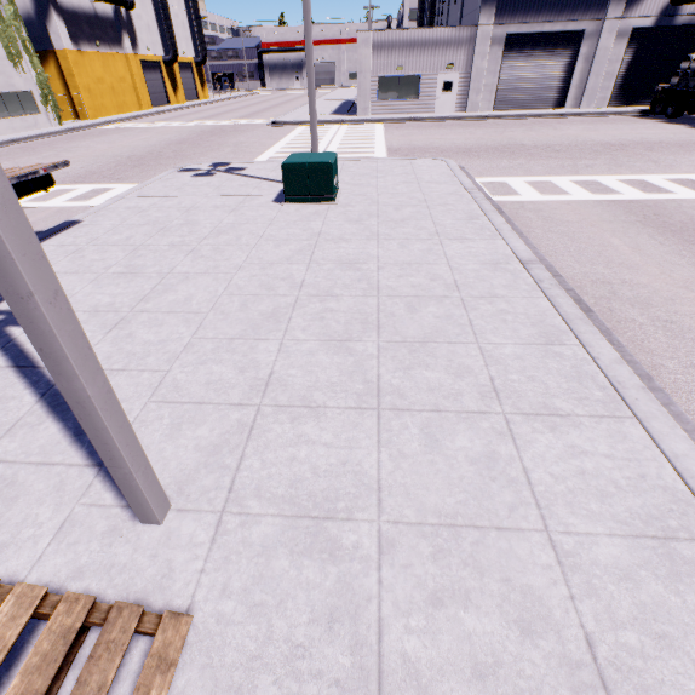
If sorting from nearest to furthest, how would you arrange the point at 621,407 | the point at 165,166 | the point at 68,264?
the point at 621,407 < the point at 68,264 < the point at 165,166

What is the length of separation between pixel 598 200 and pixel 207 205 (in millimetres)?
10696

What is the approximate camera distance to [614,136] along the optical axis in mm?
20115

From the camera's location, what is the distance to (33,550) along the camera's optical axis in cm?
281

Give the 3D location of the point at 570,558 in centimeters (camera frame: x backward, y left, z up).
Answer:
(-273, -157, -150)

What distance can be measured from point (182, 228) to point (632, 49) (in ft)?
113

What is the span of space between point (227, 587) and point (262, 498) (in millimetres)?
705

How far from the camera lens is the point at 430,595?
253 centimetres

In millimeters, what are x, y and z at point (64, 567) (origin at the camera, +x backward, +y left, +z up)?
(-2689, 2046, -1593)

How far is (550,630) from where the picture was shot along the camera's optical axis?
93.2 inches

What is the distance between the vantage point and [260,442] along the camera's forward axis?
364cm

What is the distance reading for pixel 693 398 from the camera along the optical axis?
4435 millimetres

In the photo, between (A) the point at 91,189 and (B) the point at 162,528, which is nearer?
(B) the point at 162,528

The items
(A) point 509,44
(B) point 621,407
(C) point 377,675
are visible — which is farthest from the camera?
(A) point 509,44

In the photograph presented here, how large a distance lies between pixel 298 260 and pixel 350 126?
942 inches

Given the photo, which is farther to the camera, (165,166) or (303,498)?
(165,166)

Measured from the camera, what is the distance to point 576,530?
9.50ft

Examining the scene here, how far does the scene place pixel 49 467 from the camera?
11.3ft

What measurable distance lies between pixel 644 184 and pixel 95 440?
15.5 metres

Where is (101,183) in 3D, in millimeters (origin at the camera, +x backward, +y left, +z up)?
(-14455, 9223, 6106)

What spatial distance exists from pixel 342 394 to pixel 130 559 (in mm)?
2353

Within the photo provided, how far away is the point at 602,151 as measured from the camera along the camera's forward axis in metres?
16.8
